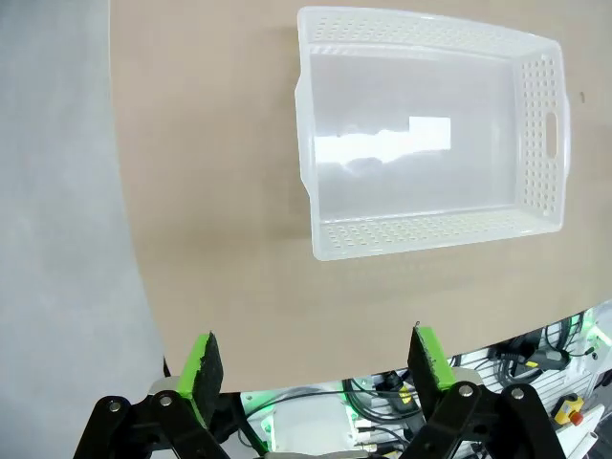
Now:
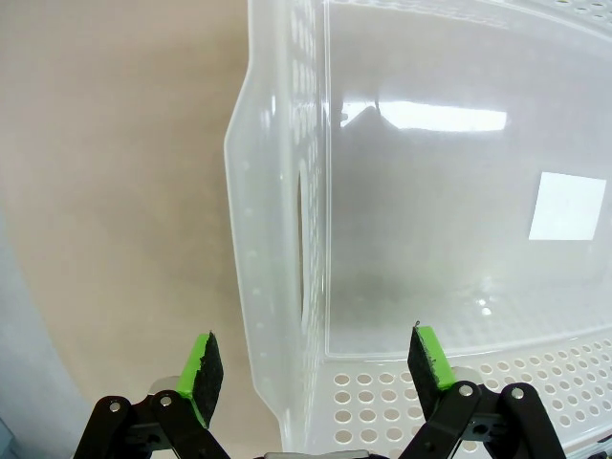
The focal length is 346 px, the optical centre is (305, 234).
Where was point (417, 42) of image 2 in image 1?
[345, 67]
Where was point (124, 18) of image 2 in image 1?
[219, 56]
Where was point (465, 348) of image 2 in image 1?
[392, 214]
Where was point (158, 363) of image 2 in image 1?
[220, 246]
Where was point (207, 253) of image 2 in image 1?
[257, 165]
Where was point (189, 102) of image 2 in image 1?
[252, 95]
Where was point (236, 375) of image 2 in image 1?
[269, 244]
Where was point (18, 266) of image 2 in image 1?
[124, 194]
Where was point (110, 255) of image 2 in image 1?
[201, 173]
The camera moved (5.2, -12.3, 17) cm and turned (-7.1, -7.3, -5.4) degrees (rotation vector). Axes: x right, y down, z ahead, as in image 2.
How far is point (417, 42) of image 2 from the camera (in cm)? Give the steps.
Match in image 1: (345, 67)
Lens distortion: too large to triangulate
Estimated depth ≈ 12.1 cm
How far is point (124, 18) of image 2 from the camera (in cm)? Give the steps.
Match in image 1: (219, 56)
Lens distortion: too large to triangulate
Estimated depth ≈ 11.9 cm
